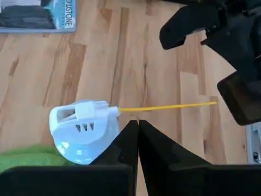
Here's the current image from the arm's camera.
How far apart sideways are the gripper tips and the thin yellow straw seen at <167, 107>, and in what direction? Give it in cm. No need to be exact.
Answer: right 9
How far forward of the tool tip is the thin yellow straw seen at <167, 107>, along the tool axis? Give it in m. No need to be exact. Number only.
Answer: 0.24
